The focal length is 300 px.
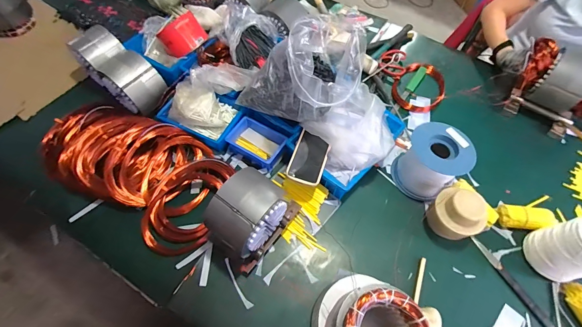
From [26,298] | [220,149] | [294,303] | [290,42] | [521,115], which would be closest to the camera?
[290,42]

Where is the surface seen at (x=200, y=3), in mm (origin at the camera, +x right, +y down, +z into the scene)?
(-315, -562, 1053)

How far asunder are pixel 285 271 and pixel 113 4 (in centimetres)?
120.3

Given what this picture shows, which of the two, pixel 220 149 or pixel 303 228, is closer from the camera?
pixel 303 228

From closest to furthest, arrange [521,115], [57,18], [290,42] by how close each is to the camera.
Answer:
1. [290,42]
2. [521,115]
3. [57,18]

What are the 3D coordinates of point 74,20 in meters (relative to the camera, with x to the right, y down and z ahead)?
(-0.802, -0.531, 1.115)

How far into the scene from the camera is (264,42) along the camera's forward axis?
93.2cm

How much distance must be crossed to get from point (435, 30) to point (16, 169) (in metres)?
2.635

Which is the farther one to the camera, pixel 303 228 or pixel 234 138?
pixel 234 138

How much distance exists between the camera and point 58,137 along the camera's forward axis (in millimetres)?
826

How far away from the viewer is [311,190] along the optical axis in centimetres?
77.5

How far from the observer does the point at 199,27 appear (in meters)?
0.920

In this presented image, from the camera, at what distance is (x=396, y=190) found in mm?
804

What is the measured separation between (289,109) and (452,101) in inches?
22.28

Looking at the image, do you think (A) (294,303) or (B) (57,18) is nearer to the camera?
(A) (294,303)

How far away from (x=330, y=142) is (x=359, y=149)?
73mm

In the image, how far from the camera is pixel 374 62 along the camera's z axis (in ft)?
3.291

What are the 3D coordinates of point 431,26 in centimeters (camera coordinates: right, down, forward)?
(108.9, -106.1, 233.2)

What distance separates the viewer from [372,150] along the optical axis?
0.722 meters

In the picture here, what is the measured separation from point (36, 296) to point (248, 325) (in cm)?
132.0

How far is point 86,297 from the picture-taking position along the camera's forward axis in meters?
1.464

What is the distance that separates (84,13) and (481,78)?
4.670ft

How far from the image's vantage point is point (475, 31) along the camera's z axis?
1.370 metres
